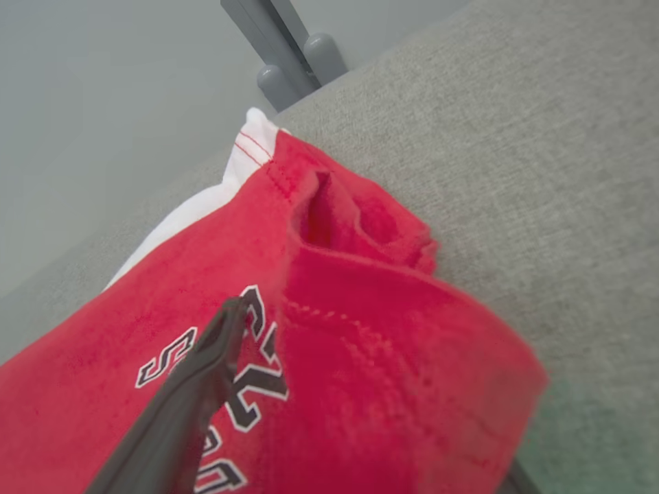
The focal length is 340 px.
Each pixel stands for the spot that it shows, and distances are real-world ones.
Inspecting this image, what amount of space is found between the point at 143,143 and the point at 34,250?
45.0 centimetres

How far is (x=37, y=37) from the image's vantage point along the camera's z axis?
0.385 metres

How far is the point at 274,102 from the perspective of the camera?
1.651 feet

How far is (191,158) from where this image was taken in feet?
1.901

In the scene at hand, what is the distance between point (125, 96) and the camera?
46.9 centimetres

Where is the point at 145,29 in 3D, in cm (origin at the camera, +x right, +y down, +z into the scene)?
(-21.8, -25.9, 40.4)

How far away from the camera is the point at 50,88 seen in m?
0.439

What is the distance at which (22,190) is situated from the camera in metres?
0.572

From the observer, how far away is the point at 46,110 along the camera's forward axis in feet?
1.519

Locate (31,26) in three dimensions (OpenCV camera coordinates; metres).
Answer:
(-0.341, -0.255, 0.374)

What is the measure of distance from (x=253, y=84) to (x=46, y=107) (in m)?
0.293

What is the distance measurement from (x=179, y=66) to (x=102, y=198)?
1.075 feet

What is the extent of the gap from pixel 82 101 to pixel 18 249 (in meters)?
0.481

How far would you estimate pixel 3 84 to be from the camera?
42.0 centimetres

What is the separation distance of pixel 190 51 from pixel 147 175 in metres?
0.251

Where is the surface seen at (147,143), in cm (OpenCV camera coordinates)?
(-29.3, -16.7, 54.0)

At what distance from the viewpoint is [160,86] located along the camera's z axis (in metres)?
0.467

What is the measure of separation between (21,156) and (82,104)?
0.538 ft
